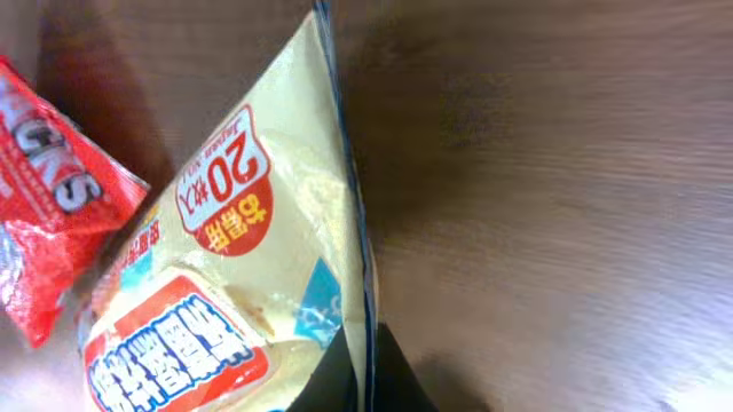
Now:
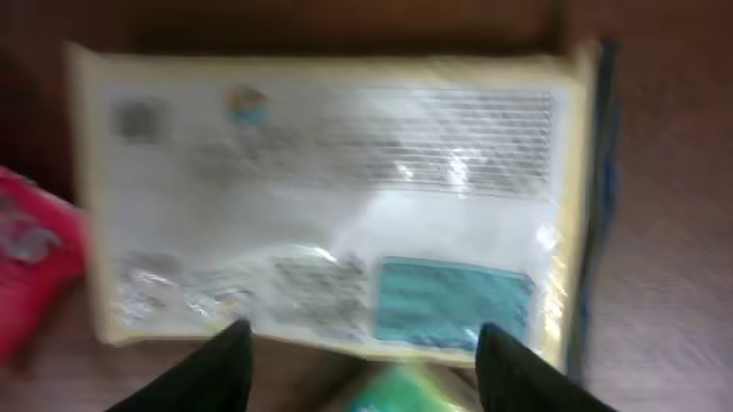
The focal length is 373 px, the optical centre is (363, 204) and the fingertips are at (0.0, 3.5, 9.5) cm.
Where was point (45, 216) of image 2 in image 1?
[87, 162]
